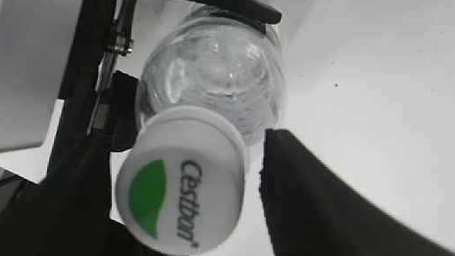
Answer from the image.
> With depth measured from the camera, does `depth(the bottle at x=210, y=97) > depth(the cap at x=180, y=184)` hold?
yes
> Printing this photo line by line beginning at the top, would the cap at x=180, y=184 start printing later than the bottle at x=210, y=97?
yes
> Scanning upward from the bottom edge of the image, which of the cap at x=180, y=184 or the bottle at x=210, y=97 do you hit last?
the bottle
